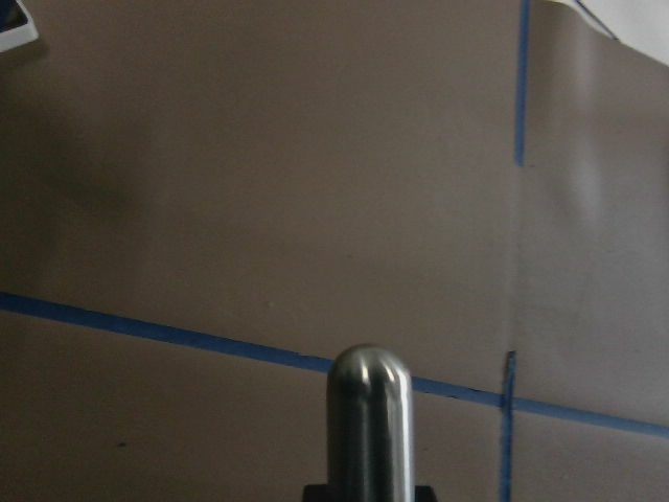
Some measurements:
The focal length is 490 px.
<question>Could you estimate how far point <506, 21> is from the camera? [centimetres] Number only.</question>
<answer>46.8</answer>
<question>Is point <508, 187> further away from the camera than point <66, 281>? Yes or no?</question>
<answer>Yes.</answer>
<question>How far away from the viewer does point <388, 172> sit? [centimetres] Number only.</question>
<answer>38.7</answer>
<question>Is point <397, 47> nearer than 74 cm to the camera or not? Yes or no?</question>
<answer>Yes.</answer>
